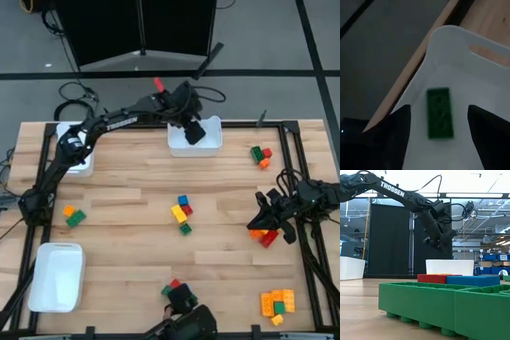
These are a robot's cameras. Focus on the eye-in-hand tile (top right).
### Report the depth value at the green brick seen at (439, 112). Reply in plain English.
It's about 18.5 cm away.

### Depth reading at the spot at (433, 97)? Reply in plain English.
19.2 cm, roughly.

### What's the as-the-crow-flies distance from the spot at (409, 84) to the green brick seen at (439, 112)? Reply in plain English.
I get 5.0 cm.

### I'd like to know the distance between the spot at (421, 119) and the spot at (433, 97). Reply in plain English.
About 3.8 cm, straight-line.

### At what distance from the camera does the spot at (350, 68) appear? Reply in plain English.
That's 121.2 cm.

